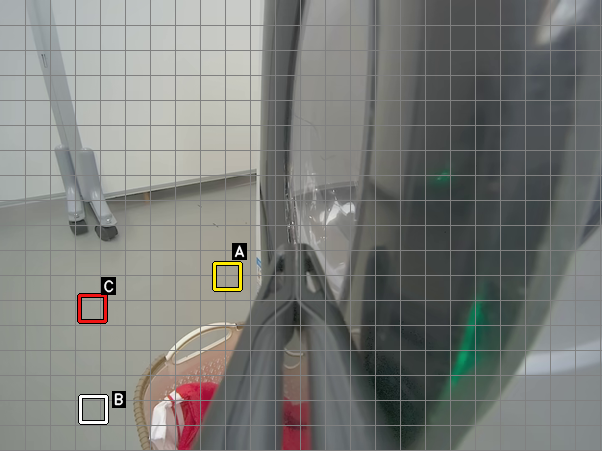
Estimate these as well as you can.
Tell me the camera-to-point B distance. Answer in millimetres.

Roughly 455 mm

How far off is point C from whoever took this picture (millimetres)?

Roughly 677 mm

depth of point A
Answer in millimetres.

Roughly 806 mm

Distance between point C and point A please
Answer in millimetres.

Roughly 325 mm

